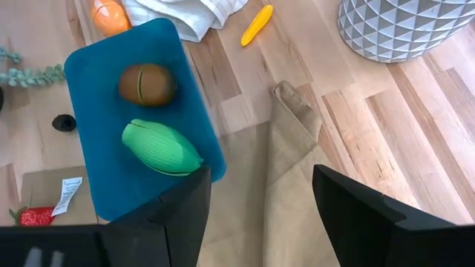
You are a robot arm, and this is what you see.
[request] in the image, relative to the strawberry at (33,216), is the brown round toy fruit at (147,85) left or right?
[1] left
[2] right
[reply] 2
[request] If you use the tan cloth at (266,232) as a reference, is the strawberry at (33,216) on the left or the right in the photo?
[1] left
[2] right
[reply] 1
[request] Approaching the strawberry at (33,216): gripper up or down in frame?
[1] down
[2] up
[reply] 1
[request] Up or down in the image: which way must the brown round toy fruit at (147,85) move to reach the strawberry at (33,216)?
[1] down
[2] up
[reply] 1
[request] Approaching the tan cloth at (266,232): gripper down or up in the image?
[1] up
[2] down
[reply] 2
